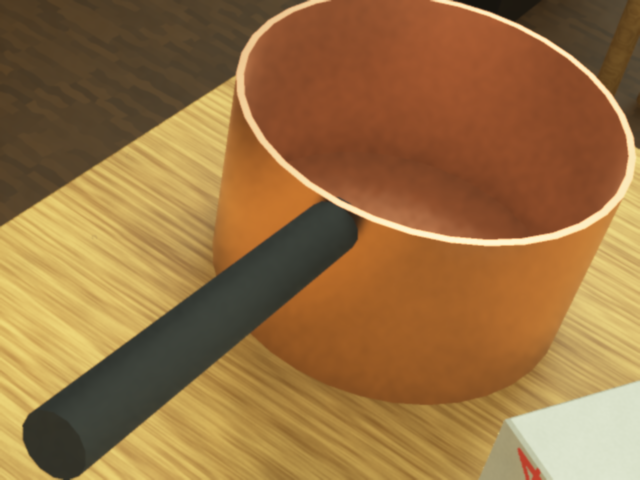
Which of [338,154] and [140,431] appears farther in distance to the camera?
[338,154]

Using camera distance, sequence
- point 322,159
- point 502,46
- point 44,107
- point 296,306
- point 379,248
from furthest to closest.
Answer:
point 44,107 > point 322,159 > point 502,46 > point 296,306 > point 379,248

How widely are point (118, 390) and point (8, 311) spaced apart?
19.1 centimetres

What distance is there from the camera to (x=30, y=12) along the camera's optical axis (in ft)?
6.19

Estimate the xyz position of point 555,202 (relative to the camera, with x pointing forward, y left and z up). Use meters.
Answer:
(0.621, -0.111, 0.018)

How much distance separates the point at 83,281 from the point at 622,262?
0.26 metres

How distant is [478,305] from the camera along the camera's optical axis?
51.2cm

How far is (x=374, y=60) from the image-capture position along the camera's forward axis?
628 mm

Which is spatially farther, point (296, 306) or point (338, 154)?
point (338, 154)

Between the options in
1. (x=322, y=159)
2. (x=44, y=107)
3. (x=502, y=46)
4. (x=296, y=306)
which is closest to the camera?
(x=296, y=306)

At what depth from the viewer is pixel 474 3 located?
6.646 feet

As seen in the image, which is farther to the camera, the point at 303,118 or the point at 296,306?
the point at 303,118

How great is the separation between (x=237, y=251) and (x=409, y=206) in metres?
0.12

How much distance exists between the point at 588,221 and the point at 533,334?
6.1cm

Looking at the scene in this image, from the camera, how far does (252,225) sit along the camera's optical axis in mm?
533

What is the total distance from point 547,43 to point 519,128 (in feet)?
0.15

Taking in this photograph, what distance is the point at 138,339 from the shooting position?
0.39m

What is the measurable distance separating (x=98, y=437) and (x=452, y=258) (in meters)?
0.18

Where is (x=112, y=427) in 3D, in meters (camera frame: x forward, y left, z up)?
(0.365, 0.058, -0.052)

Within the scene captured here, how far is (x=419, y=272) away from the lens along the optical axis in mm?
497

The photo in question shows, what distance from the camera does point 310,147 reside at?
2.136 ft

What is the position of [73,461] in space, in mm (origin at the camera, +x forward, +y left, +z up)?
(359, 67, -60)

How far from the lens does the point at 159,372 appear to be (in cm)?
38.5
